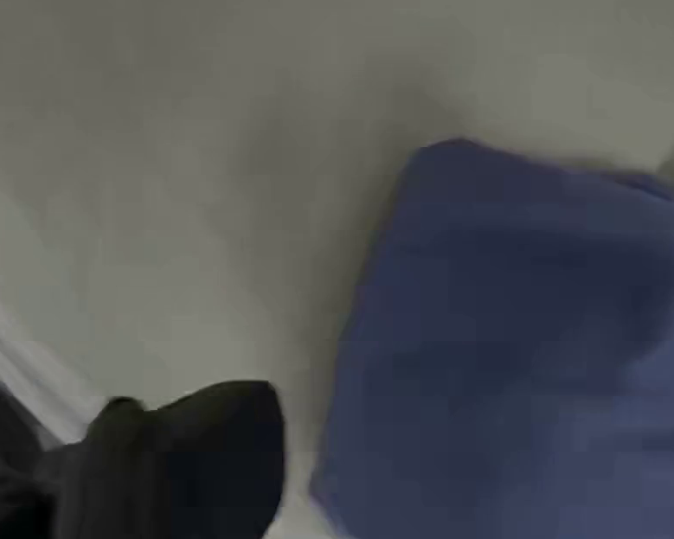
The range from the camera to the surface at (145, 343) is 22.5 cm.
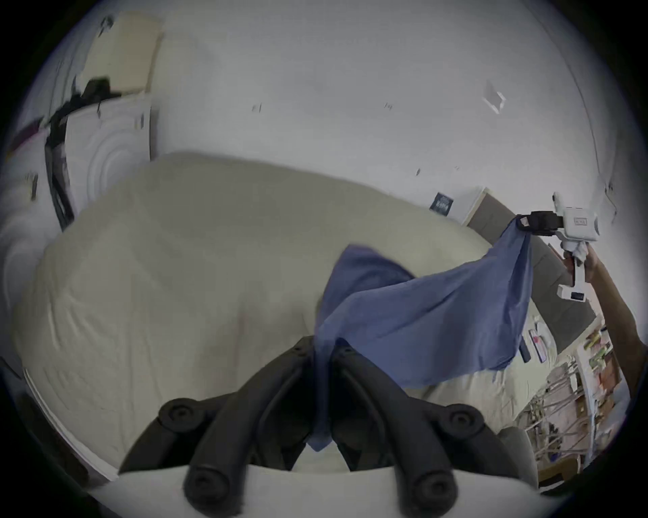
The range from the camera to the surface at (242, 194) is 53.9 cm.
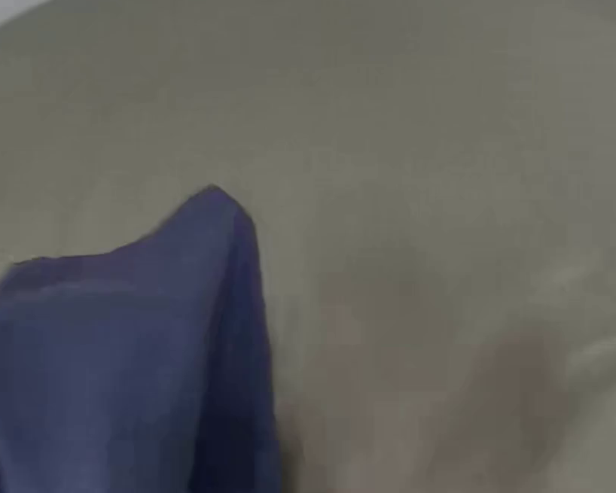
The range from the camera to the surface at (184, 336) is 18.6 cm.
